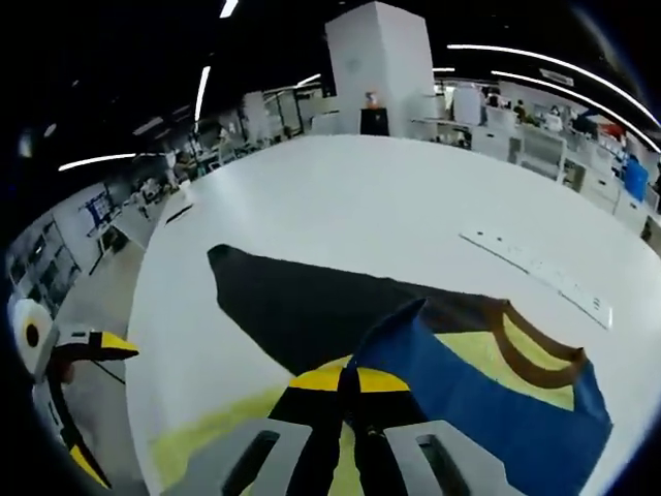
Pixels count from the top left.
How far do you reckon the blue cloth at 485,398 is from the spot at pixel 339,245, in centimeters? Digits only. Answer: 26.8
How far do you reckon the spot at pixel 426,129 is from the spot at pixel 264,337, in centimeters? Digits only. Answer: 297.0
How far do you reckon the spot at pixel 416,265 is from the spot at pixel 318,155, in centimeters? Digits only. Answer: 72.8
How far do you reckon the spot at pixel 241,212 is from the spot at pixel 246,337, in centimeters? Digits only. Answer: 37.8
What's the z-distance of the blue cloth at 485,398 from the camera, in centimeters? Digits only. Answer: 12.1
